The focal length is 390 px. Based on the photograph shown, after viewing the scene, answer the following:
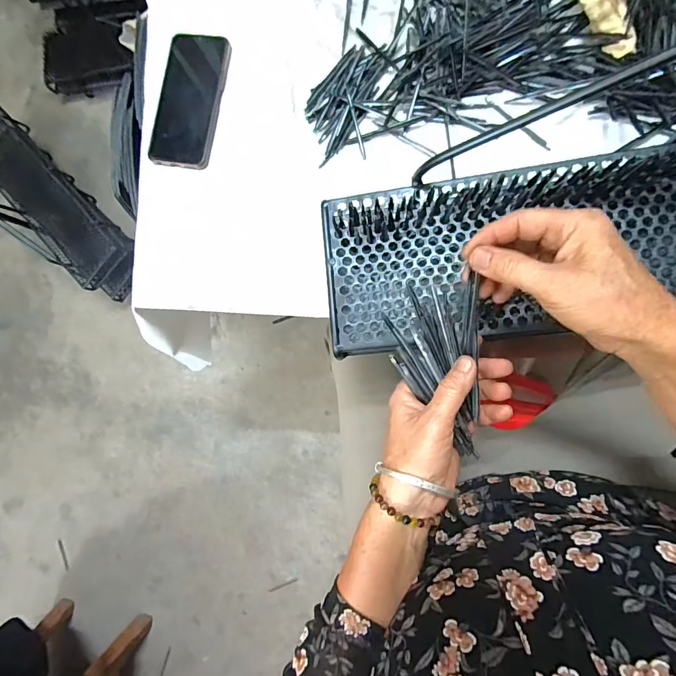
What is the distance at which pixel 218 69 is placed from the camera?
478mm

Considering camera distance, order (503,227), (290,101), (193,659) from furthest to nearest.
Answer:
(193,659) > (290,101) > (503,227)

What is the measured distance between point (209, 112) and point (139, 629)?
1.28 metres

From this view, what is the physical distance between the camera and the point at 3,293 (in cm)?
125.7

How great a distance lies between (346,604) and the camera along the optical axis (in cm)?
28.6

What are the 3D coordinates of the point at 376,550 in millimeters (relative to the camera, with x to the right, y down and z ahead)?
(28, 155, 284)

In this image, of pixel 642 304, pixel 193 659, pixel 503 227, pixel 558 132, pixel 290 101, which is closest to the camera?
pixel 642 304

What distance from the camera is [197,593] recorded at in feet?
3.55

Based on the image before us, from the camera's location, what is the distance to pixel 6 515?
1.12 metres

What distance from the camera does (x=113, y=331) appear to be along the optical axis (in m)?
1.22

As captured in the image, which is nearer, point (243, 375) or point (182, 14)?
point (182, 14)

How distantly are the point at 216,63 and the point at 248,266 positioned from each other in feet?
0.83

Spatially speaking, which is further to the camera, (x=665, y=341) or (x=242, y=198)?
(x=242, y=198)

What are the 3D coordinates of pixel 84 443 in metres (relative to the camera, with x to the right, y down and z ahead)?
(-0.772, 0.321, 1.185)

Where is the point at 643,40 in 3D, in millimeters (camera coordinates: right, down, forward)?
(300, -292, 383)

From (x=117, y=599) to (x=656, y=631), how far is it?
1.35 m

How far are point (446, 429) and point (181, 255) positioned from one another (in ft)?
1.20

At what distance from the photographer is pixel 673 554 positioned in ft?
0.72

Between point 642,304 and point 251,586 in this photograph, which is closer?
point 642,304

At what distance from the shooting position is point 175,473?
112.3 centimetres

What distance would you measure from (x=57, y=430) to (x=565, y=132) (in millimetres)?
1387

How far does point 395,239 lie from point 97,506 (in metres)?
1.21

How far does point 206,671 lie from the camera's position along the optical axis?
3.431 feet
